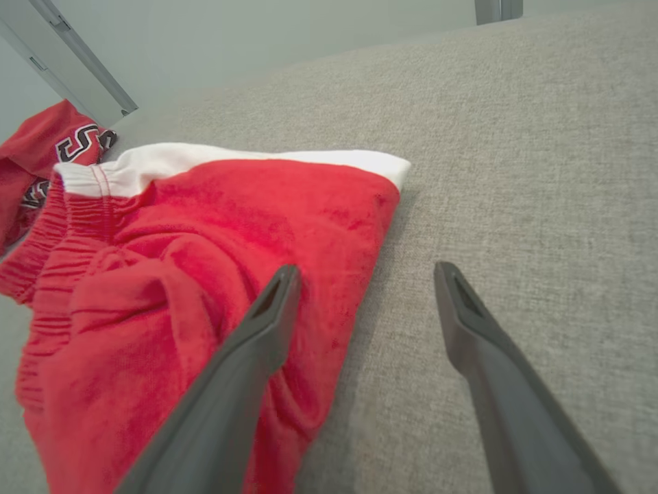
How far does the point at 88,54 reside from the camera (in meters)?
0.930

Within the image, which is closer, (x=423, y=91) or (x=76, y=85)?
(x=423, y=91)

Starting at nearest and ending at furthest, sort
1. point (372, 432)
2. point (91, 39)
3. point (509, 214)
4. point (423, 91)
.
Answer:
point (372, 432), point (509, 214), point (423, 91), point (91, 39)

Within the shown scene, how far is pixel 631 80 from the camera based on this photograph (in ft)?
0.490

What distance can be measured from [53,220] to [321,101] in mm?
185

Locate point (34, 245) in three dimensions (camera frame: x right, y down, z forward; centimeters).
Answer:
(-13.5, 0.0, 15.9)

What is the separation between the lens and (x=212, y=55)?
789mm

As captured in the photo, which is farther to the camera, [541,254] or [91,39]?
[91,39]

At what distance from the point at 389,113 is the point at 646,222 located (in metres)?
0.145

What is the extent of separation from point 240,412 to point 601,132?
172 millimetres

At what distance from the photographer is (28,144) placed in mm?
323

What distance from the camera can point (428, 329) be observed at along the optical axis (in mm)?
115

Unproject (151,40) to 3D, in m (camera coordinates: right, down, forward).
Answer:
(-0.425, -0.493, 0.819)

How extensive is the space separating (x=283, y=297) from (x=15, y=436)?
0.195 meters

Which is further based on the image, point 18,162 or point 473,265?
point 18,162

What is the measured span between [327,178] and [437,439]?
0.318ft

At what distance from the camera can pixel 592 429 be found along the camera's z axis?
0.082 metres

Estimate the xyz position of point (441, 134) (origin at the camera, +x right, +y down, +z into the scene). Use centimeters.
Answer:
(5.9, -6.0, 17.6)

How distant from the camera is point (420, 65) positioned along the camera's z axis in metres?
0.244

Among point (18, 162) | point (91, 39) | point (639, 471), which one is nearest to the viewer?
point (639, 471)

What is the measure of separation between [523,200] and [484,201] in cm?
1.5

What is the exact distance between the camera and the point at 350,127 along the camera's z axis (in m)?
0.214

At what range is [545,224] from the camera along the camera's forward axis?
0.120m
